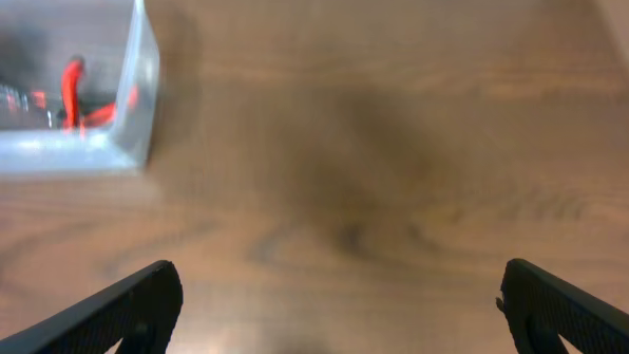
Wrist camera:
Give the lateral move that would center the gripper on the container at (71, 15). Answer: 29.0cm left
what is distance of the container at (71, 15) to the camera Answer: 37.0cm
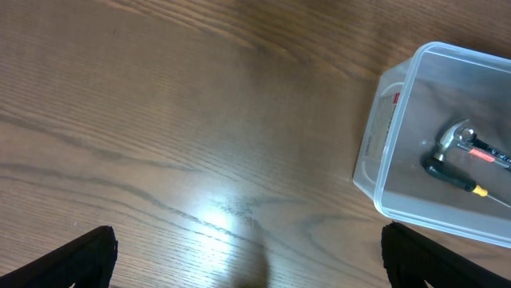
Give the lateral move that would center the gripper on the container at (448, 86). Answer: 26.4cm right
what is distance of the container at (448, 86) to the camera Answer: 35.5cm
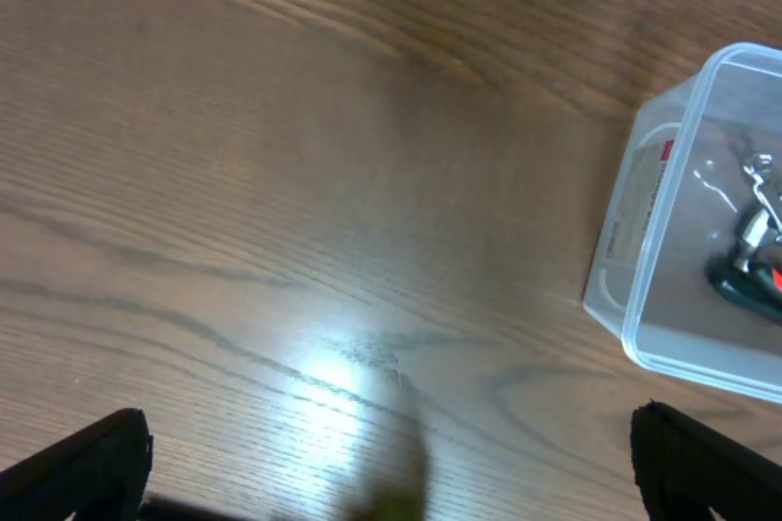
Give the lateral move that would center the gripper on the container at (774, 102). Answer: 23.4cm right
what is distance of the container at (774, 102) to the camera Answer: 29.5cm
